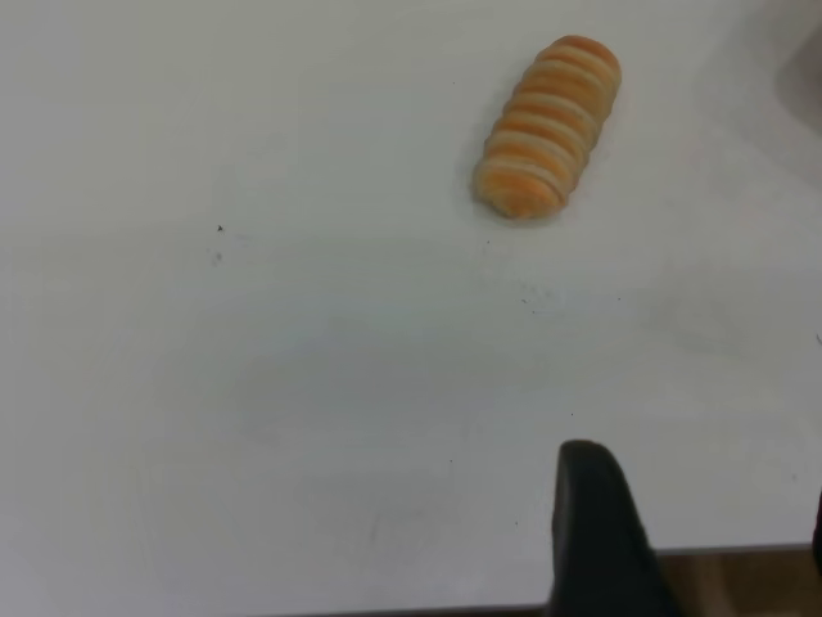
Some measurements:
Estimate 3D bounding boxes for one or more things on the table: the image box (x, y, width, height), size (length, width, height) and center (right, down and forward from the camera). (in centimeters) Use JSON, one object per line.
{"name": "brown bread roll", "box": [474, 36, 148, 183], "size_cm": [14.2, 6.2, 4.1], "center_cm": [9.2, -11.8, 52.6]}

